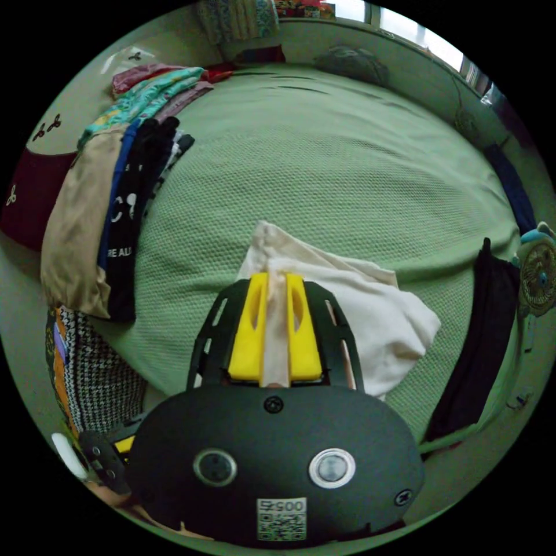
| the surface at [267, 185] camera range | 21.3 cm. |
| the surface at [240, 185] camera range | 21.5 cm. |
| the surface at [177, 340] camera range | 19.7 cm. |
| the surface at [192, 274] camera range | 20.4 cm. |
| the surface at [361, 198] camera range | 20.6 cm. |
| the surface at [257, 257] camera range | 18.2 cm. |
